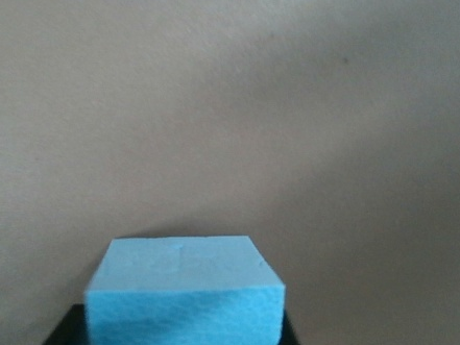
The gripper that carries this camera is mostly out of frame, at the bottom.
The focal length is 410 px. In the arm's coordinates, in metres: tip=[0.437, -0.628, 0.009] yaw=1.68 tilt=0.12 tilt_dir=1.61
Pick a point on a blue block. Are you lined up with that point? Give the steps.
Blue block: at (185, 312)
Where the gripper would land: (178, 339)
Offset right in the picture ≈ 0.001 m
Offset up in the picture ≈ 0.028 m
Picture right, in the arm's axes = (cos(yaw), sin(yaw)) = (cos(1.68), sin(1.68)) = (-0.109, 0.994)
Picture up, in the arm's axes = (-sin(yaw), cos(yaw)) = (-0.994, -0.109)
Move = offset right × picture right + offset up × picture up = 0.001 × (-0.109, 0.994) + 0.028 × (-0.994, -0.109) = (-0.028, -0.002) m
Goal = tip + move = (0.437, -0.628) + (-0.028, -0.002) = (0.409, -0.630) m
Distance to move = √((-0.028)² + (-0.002)²) = 0.028 m
Lined up (within 0.02 m)? 0.028 ≥ 0.02, so no
